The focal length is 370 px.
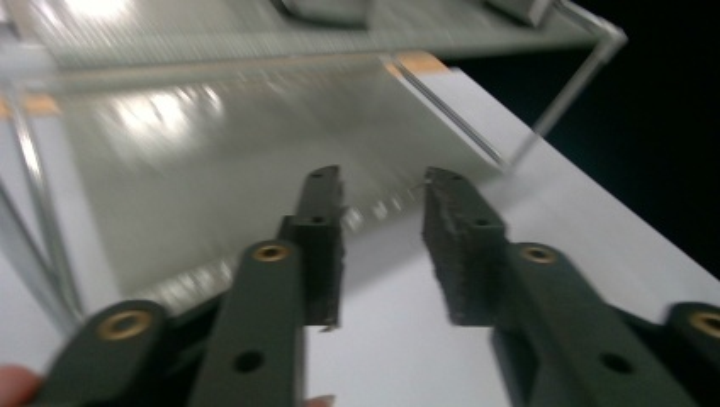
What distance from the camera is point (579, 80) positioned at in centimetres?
36.4

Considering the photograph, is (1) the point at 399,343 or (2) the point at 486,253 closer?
(2) the point at 486,253

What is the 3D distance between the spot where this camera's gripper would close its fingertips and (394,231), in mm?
256

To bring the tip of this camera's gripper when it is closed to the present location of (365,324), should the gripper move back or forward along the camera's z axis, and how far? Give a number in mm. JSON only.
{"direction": "forward", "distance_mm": 179}

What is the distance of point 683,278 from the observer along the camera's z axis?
45.4 centimetres

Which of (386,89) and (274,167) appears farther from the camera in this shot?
(386,89)

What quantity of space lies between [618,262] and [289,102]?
17.22 inches

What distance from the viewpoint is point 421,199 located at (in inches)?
15.64

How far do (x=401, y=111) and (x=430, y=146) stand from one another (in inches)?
2.84

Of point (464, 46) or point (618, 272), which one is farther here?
point (618, 272)

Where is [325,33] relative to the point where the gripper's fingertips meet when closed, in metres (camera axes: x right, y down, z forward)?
(-0.021, -0.077, 0.067)

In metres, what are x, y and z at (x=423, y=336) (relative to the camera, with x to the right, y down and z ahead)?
(0.051, 0.106, 0.295)

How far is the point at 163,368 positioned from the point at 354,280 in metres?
0.256

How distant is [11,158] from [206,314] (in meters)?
0.329

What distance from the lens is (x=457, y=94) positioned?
59.9cm

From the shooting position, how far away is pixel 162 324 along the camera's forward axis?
61 mm

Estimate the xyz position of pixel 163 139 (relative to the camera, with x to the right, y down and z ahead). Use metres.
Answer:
(-0.185, -0.060, 0.345)

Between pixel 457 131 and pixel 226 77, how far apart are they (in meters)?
0.311

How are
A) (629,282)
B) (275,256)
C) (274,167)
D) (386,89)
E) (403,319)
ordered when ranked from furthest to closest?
(386,89)
(629,282)
(274,167)
(403,319)
(275,256)

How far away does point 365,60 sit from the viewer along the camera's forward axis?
57.4 cm

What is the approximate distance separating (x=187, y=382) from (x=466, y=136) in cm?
50.5

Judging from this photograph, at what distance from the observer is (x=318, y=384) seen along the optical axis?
0.248 m

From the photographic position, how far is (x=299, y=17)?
0.177m

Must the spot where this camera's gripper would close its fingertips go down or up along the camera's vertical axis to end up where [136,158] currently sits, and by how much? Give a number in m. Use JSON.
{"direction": "up", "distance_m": 0.035}

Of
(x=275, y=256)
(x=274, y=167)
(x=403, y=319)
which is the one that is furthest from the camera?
(x=274, y=167)

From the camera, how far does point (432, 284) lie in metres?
0.331

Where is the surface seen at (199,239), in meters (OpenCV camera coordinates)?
(-0.126, 0.028, 0.289)
